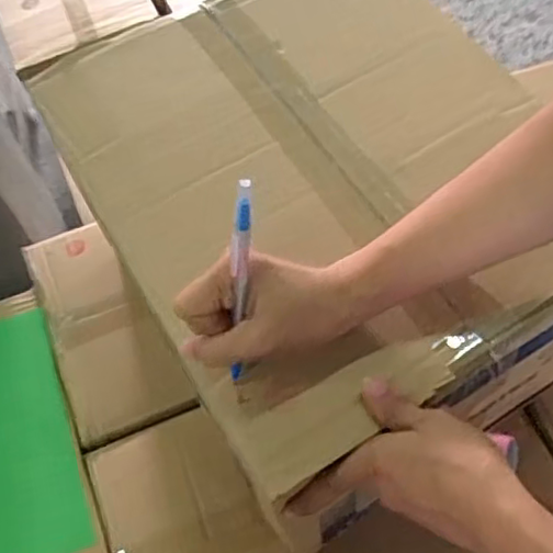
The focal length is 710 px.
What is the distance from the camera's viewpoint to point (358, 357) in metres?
0.46

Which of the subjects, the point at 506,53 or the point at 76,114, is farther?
the point at 506,53

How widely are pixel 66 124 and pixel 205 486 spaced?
1.287 ft

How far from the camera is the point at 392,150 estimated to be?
536 mm

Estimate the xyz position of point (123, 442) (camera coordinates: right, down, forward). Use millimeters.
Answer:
(-163, 177, 769)

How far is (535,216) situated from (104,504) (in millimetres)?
536

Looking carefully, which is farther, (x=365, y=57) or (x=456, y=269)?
(x=365, y=57)

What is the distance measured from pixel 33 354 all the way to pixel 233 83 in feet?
1.45

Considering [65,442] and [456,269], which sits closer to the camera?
[456,269]

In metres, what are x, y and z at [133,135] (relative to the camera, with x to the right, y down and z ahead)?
(-0.113, -0.112, 0.561)

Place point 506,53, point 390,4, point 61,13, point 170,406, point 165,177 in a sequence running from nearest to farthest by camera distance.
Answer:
1. point 165,177
2. point 390,4
3. point 170,406
4. point 61,13
5. point 506,53

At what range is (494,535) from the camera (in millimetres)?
354

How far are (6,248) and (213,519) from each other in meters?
0.51

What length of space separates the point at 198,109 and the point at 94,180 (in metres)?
0.10

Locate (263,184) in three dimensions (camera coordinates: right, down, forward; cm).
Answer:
(-0.9, -6.8, 52.6)

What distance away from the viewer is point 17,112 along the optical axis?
2277mm

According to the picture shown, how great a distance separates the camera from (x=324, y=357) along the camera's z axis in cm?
45.6

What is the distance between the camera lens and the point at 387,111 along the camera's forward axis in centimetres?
55.6

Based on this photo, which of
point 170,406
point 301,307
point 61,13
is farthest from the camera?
point 61,13

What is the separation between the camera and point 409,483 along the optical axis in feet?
1.30

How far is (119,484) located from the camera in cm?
74.7

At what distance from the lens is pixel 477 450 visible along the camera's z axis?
0.38 metres

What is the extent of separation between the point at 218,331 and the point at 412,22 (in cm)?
34.6
